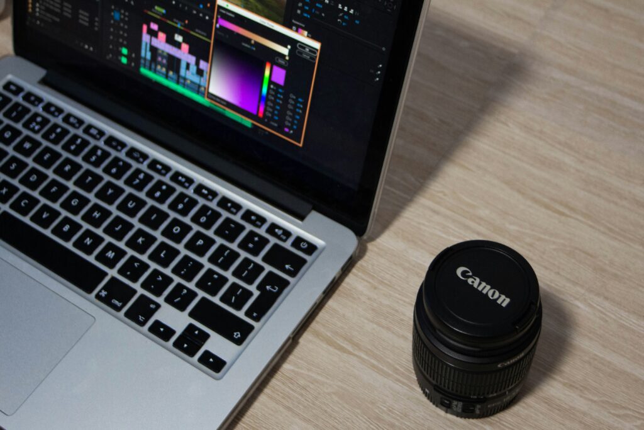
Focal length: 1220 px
Can I get the width of the lens cap, in centimetres?
6.4 centimeters
In the real world, how wide is the black camera lens at pixel column 475, row 328, in centimetres?
7.0 centimeters
Report the depth value at the laptop hinge. (Unit: centimetres)
82.0 centimeters
